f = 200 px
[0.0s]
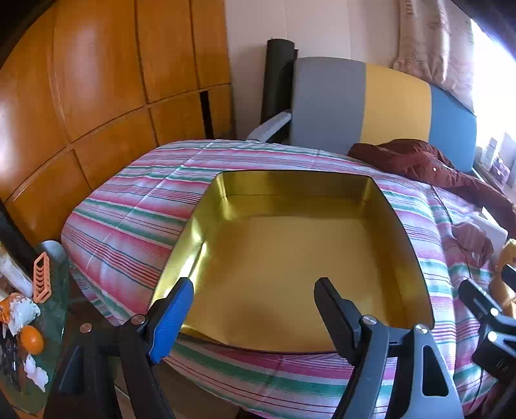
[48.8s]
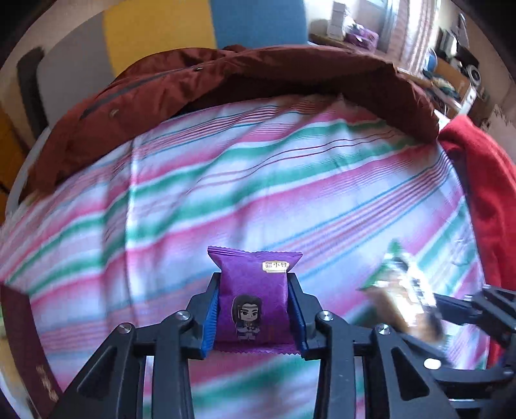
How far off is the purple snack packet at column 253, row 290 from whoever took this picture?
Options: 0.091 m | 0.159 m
0.091 m

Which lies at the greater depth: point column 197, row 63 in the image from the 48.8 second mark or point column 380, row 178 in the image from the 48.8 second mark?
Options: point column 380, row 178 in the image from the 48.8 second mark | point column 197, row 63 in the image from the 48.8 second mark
point column 197, row 63 in the image from the 48.8 second mark

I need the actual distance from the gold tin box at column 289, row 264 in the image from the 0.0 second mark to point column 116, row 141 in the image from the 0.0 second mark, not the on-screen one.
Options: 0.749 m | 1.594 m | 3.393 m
0.749 m

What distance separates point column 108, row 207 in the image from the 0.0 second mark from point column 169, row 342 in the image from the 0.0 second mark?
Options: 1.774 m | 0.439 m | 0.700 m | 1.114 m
0.439 m

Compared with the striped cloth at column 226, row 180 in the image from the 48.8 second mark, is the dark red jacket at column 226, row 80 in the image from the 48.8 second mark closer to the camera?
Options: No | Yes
No

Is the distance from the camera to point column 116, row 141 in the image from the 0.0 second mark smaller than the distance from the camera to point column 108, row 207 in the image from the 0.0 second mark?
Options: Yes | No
No

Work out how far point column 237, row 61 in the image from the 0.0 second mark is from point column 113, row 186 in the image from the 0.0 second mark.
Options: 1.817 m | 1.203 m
1.203 m

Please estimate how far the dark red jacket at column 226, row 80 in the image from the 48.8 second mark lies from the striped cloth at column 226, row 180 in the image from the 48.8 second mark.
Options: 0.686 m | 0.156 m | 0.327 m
0.156 m

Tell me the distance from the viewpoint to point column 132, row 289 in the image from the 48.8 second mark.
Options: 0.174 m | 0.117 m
0.117 m

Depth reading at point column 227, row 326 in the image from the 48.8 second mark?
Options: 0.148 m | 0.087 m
0.087 m

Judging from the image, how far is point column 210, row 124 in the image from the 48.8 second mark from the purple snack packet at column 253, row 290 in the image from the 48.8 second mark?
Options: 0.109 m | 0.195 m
0.195 m

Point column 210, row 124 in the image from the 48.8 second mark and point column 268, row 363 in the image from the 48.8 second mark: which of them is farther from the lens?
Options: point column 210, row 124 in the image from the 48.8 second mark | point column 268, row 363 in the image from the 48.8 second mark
point column 210, row 124 in the image from the 48.8 second mark

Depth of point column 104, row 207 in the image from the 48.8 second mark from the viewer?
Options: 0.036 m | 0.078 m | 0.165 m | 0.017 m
0.165 m

